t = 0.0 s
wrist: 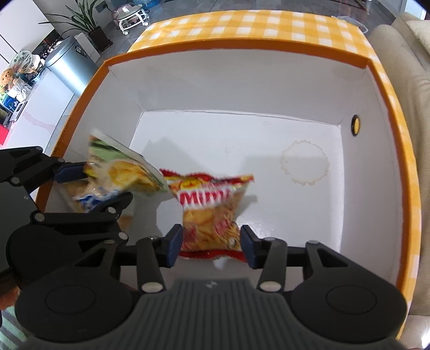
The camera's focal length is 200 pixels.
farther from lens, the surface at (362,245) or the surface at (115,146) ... the surface at (115,146)
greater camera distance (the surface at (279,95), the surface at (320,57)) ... the surface at (279,95)
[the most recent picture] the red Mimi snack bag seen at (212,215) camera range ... 160 mm
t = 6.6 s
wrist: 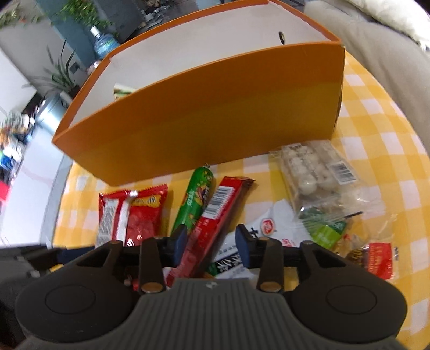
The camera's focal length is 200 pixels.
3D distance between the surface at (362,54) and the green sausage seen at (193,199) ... 563 mm
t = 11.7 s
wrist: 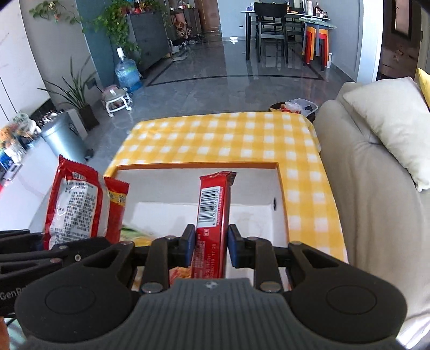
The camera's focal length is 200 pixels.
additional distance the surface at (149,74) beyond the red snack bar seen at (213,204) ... 2383 mm
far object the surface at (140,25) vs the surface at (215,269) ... the surface at (140,25)
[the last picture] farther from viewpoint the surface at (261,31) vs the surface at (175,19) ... the surface at (175,19)
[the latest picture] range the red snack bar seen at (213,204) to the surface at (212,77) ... 2217 mm
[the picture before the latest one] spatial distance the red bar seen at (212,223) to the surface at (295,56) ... 149 mm
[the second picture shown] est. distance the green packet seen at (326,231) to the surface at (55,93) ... 1542 mm
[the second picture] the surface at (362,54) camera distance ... 337 mm
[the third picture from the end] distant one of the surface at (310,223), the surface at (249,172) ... the surface at (249,172)
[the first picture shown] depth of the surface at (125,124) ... 255 mm
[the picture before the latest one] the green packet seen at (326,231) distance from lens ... 127 mm
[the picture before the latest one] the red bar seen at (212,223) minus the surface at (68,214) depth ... -112 mm
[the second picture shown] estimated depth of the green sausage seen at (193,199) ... 189 mm
